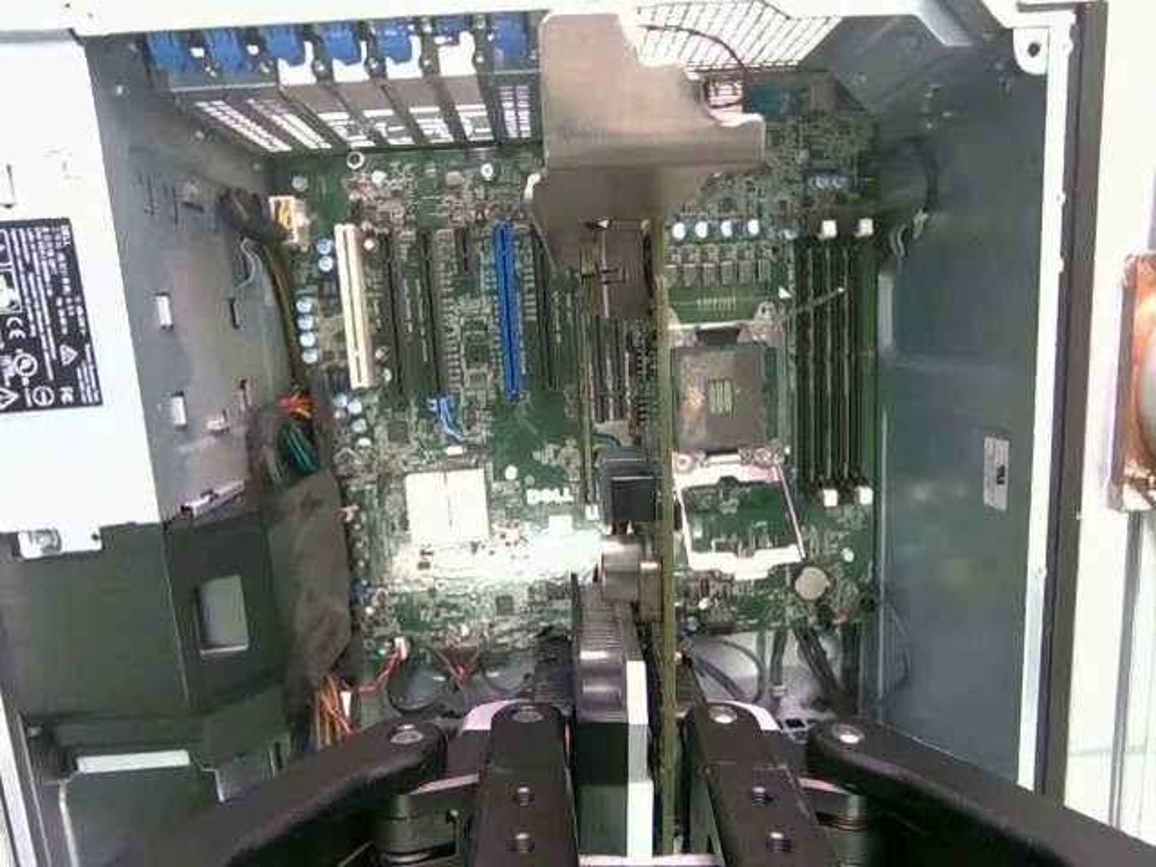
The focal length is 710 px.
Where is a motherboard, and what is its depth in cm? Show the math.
Position in the image: (483, 392)
Edge pixels: (332, 428), (872, 339)
Size in pixels = sqrt((872 - 332)^2 + (428 - 339)^2) = 547 px
Physical size: about 30.7 cm
Depth = focal length * physical size / size in pixels = 710 * 30.7 / 547 = 39.8 cm
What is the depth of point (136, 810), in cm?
29.1
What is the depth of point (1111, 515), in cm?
44.9
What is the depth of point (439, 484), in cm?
39.8
